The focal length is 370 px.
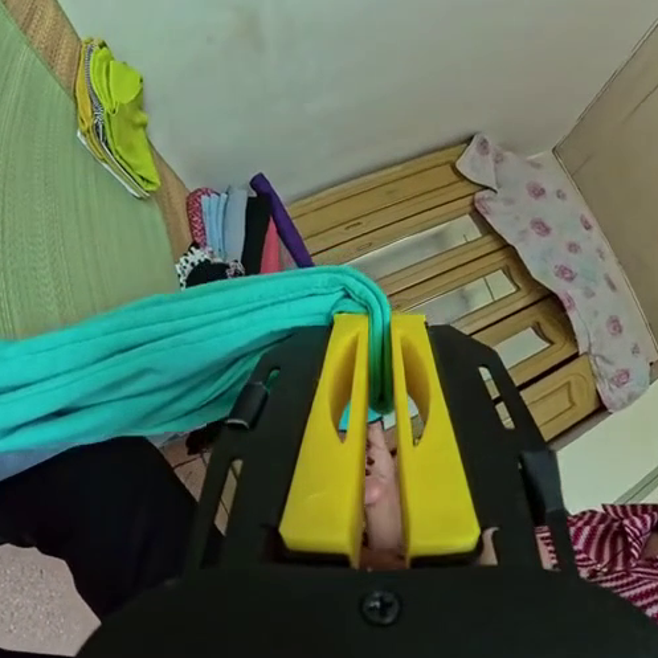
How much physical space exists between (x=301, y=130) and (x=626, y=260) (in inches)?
97.52

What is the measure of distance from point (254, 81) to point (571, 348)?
1836mm

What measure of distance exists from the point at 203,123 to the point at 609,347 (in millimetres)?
2117

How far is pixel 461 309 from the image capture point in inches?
70.94

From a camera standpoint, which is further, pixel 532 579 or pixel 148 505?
pixel 148 505

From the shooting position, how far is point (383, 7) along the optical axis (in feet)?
3.108

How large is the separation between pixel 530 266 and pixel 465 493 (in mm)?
1925

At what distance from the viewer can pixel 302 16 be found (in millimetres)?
909

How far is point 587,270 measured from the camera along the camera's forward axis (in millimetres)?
1638

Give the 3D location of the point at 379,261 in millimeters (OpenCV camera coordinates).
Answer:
(250, -340, 1842)

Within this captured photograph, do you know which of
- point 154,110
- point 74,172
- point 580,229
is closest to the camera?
point 74,172

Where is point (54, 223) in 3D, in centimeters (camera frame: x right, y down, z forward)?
(-45.8, -16.9, 51.4)

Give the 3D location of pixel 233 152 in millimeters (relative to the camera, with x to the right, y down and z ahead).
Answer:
(-405, -710, 1408)

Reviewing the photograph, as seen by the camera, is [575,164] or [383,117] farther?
[575,164]

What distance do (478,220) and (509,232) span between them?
18.4 cm

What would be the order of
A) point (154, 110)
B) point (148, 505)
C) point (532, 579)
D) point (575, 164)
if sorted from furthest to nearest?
point (575, 164) → point (154, 110) → point (148, 505) → point (532, 579)

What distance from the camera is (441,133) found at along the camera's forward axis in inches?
71.61

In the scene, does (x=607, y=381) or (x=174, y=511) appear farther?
(x=607, y=381)

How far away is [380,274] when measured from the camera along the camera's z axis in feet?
5.972

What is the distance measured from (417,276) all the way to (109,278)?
1464mm

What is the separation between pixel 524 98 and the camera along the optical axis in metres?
1.695

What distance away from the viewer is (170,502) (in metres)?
0.452

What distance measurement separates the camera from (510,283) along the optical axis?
5.955 feet
